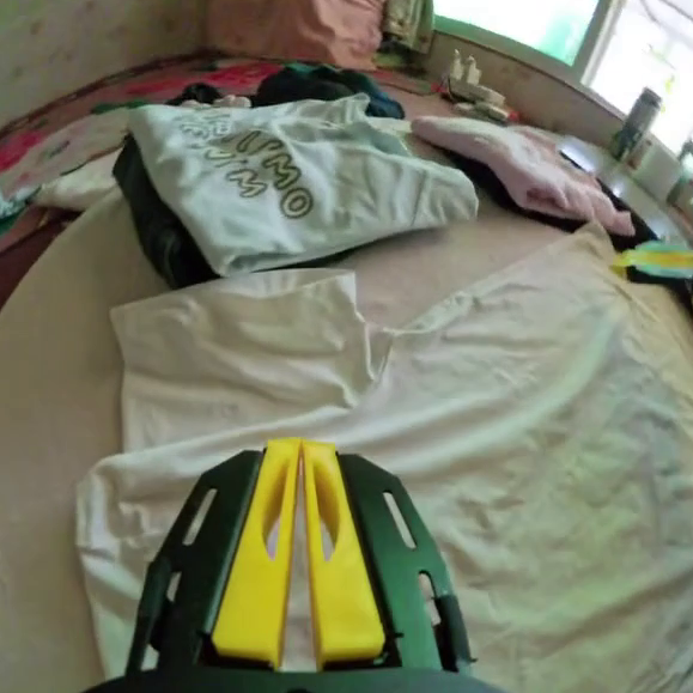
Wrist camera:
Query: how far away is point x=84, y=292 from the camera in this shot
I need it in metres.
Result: 0.234 metres
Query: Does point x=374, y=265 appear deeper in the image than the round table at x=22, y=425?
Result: yes
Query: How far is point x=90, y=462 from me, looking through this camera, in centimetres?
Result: 15.7 centimetres
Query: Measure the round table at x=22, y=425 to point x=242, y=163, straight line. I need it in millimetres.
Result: 249 millimetres
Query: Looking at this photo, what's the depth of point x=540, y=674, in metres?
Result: 0.122 metres
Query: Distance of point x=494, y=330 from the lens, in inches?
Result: 10.6 inches
